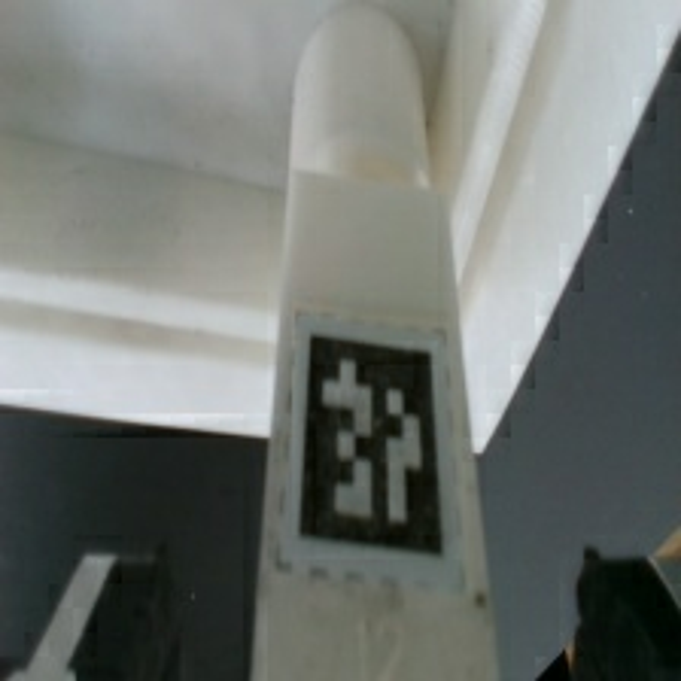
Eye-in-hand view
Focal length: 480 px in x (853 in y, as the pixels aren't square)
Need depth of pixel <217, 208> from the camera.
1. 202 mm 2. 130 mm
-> 2
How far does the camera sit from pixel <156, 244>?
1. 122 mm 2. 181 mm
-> 1
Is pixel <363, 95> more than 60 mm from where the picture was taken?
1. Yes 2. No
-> 1
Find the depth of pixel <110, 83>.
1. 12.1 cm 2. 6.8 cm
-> 1
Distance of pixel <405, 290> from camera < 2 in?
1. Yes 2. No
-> 2
